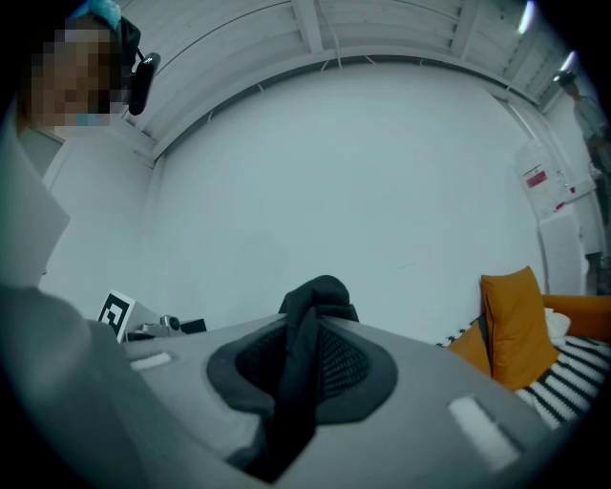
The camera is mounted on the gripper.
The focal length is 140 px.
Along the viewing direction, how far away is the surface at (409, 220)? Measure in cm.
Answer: 52.2 centimeters.
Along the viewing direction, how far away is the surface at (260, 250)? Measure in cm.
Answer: 63.9 centimeters.
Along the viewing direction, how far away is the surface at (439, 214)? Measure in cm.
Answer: 49.2 centimeters.
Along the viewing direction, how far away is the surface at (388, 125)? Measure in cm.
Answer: 61.3 centimeters.
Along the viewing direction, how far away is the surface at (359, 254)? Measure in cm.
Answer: 54.6 centimeters.
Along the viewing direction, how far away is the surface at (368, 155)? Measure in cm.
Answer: 60.7 centimeters.
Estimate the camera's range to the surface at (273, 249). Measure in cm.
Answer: 62.5 centimeters.
